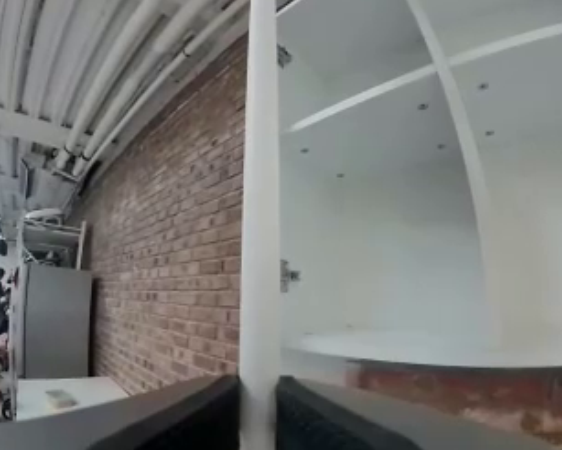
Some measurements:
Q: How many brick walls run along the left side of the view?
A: Just one.
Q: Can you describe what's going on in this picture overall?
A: The view looks up at an open, empty white cabinet on the right, with a brick wall stretching away on the left. White pipes run along a white ceiling above the wall, and a grey cabinet-like unit stands at the far left. Dark gripper parts show along the bottom edge.
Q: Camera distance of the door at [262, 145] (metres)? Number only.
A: 0.12
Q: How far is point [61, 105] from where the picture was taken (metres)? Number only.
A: 1.96
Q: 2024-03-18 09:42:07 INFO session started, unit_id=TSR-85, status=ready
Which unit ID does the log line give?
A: The log line gives the unit ID as TSR-85.
